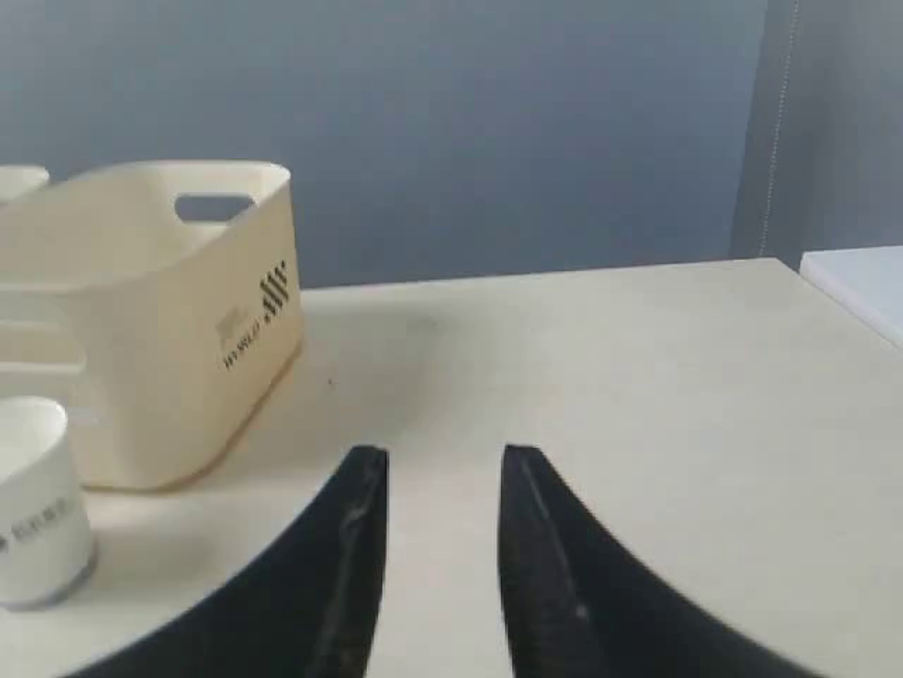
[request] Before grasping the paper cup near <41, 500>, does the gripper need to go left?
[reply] Yes
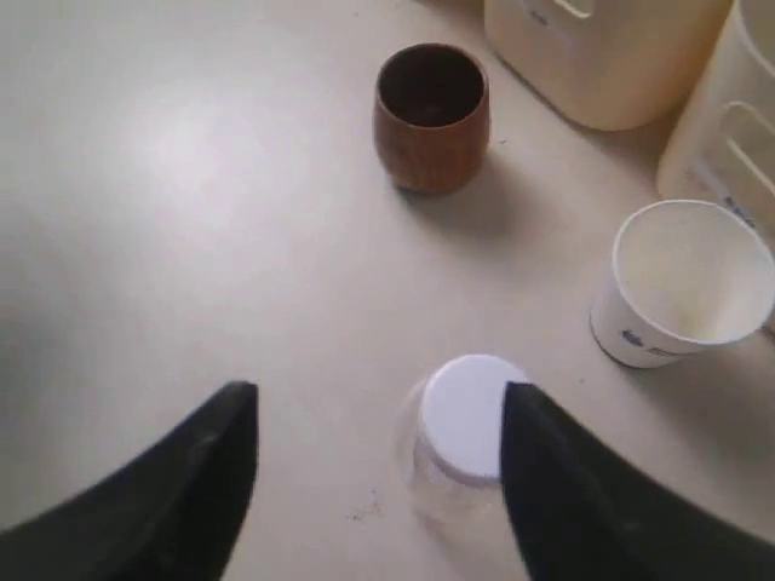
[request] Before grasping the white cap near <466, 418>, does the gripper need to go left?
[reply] No
